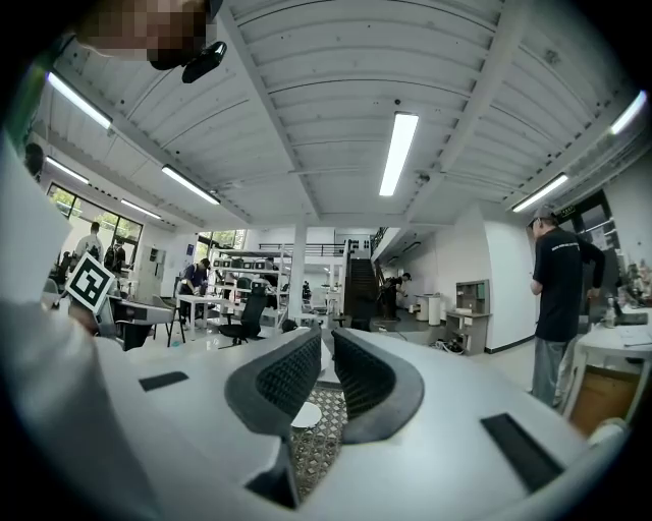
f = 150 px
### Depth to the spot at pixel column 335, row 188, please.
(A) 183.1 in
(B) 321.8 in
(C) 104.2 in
C

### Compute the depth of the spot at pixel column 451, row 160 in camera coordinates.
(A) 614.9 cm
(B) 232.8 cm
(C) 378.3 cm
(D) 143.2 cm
D

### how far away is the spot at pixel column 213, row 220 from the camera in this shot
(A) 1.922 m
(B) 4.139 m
B

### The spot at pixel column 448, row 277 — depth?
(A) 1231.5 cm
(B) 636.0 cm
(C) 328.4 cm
C

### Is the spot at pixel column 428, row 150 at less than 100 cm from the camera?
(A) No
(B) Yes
A

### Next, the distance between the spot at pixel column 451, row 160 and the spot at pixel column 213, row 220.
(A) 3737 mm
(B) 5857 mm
B

